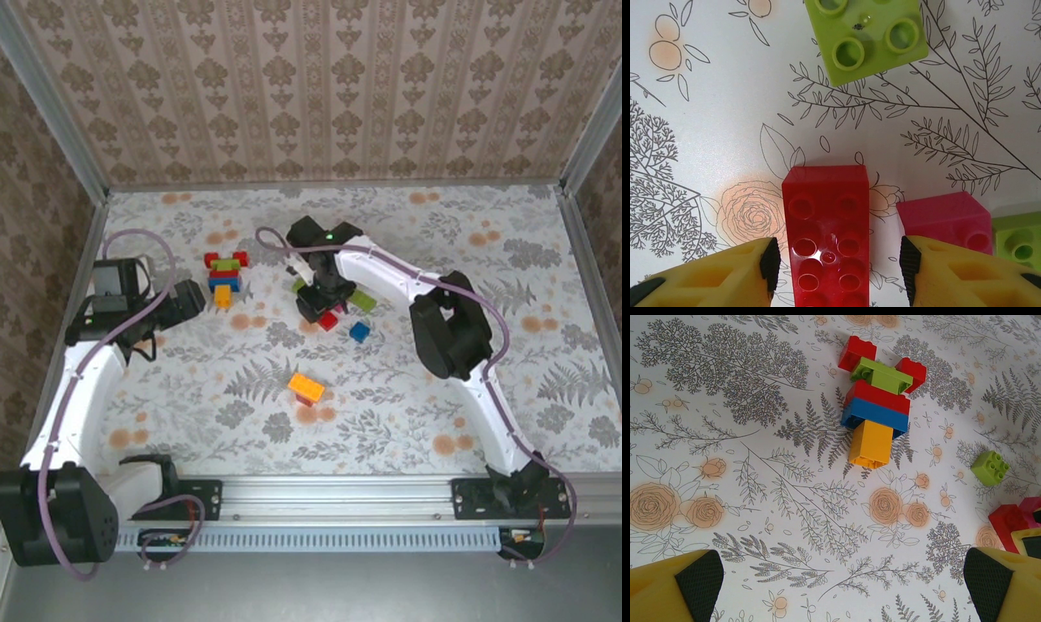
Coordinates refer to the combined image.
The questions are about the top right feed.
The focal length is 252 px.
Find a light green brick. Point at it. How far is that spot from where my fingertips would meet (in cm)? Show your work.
Where the fingertips would meet: at (840, 248), depth ≈ 9.3 cm
Light green brick: at (870, 34), depth ≈ 7.4 cm
Forward = object depth - fingertip depth = 7.4 - 9.3 = -1.9 cm
Right of the fingertips ≈ 0.9 cm
Down from the fingertips ≈ -7.1 cm
Distance = sqrt(forward^2 + right^2 + down^2) = sqrt((-1.9)^2 + 0.9^2 + (-7.1)^2) = 7.4 cm
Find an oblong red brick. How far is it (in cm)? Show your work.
Pixel: (828, 236)
Opposite edges: (787, 235), (869, 235)
Size in pixels = 869 - 787 = 82 px
Physical size ≈ 3.1 cm
Depth = focal length * physical size / size in pixels = 252 * 3.1 / 82 = 9.5 cm
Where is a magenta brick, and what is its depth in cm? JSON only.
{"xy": [944, 218], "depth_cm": 9.3}
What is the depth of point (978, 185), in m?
0.107
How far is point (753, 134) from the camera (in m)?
0.105
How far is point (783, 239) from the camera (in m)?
0.118
